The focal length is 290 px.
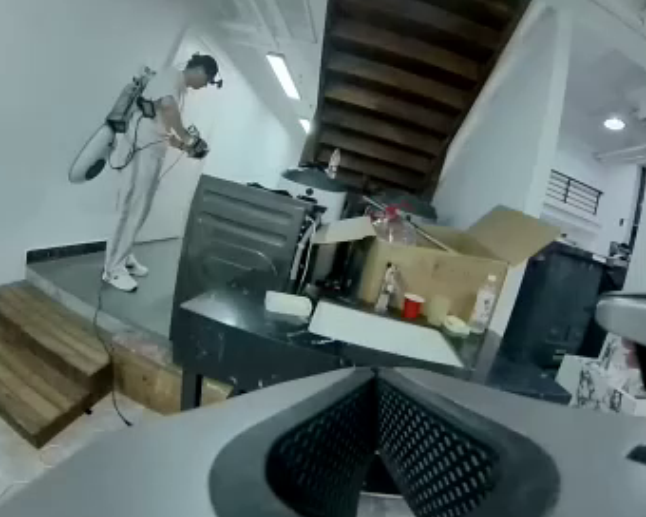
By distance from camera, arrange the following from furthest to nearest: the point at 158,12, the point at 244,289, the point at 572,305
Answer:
the point at 158,12 → the point at 572,305 → the point at 244,289

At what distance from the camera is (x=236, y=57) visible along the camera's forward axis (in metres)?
2.97

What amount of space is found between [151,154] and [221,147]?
1968 mm

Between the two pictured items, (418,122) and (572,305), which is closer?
(572,305)

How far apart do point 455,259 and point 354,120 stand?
1958 mm

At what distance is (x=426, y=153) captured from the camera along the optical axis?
247.6 cm

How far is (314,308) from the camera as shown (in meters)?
0.90

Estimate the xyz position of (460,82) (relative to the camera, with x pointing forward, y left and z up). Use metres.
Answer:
(1.801, -1.033, 1.374)

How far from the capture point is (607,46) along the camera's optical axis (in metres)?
1.36

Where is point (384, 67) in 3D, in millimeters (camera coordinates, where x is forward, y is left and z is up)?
(1924, -438, 1505)

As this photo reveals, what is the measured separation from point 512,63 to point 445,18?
1.988 feet

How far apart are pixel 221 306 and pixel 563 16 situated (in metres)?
2.19

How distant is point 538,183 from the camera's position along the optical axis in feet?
3.70

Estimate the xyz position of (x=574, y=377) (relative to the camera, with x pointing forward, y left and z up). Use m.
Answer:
(0.905, -1.040, -0.553)

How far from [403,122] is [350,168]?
2.638 feet

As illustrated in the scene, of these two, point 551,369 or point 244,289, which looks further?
point 551,369

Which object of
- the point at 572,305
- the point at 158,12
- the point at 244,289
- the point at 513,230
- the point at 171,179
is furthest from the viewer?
the point at 171,179

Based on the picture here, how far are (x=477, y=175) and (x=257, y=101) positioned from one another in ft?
11.20

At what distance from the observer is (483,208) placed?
1629mm

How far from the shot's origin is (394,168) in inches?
113.29

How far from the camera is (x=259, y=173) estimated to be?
461.3 centimetres

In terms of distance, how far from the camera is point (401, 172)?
2.87 m

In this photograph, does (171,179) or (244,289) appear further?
(171,179)
